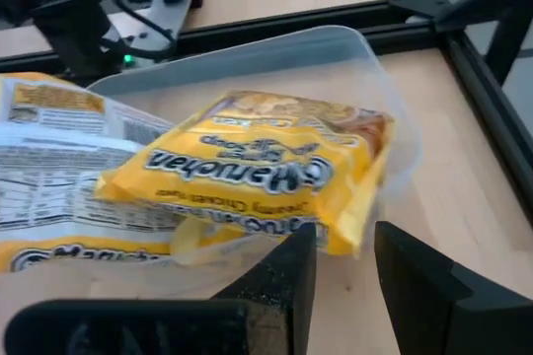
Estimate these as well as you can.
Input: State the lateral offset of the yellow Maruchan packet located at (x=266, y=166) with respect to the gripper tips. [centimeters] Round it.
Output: 3 centimeters left or so.
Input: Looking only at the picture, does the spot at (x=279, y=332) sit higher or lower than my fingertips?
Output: The spot at (x=279, y=332) is lower in the picture.
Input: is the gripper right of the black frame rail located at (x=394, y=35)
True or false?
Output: false
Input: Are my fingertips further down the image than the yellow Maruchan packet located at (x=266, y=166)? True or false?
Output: True.
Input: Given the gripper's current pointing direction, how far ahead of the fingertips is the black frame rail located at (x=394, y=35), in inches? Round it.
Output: Something like 10 inches.
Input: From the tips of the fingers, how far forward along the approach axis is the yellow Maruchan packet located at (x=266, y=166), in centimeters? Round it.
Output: 4 centimeters ahead.
